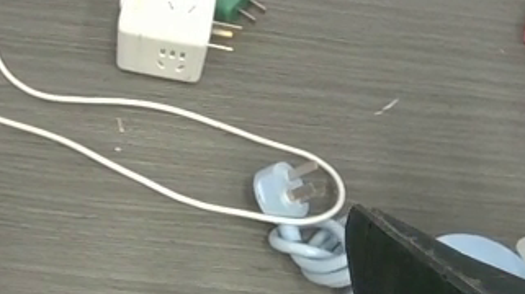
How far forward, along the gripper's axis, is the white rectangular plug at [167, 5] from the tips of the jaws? around 238 mm
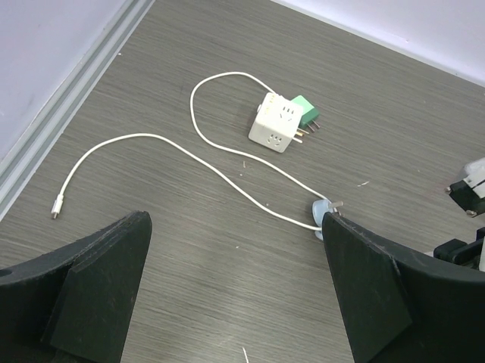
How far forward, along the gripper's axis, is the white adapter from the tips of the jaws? around 228 mm
